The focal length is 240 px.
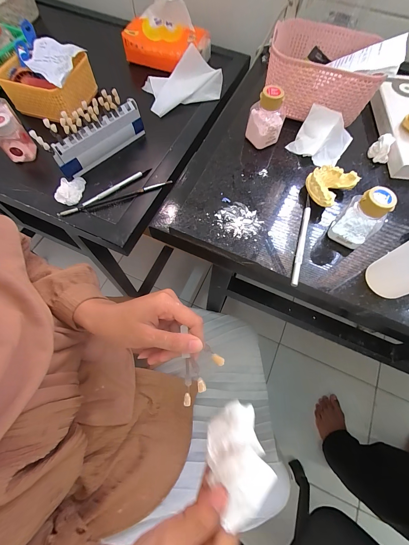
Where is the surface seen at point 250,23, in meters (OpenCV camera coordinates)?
(0.156, -0.851, 0.816)

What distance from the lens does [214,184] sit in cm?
35.1

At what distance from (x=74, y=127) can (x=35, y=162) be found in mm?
141

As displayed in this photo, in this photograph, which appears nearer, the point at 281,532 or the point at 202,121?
the point at 202,121

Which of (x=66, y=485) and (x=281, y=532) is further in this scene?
(x=281, y=532)

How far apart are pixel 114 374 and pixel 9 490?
183 mm

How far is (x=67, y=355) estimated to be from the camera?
0.289 meters

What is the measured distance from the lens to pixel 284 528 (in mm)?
732

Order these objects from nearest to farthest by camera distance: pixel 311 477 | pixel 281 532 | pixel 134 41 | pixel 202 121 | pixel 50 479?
pixel 50 479
pixel 202 121
pixel 134 41
pixel 281 532
pixel 311 477

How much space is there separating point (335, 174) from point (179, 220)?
0.229m

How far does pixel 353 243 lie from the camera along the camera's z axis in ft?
0.984

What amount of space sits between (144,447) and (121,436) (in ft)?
0.146

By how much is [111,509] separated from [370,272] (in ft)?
1.563

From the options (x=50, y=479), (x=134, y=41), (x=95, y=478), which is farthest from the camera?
(x=134, y=41)

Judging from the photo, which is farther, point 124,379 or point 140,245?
point 140,245

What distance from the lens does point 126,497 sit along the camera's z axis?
35.0 cm

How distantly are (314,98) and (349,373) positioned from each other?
1.033m

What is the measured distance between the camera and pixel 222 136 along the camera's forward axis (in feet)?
1.339

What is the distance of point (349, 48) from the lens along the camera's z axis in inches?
15.09

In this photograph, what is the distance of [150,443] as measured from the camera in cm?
38.4

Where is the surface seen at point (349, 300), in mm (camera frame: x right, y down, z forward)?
(171, 33, 282)

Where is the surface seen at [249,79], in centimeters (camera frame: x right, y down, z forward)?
(8.8, -37.9, 46.8)

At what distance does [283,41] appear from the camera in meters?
0.397
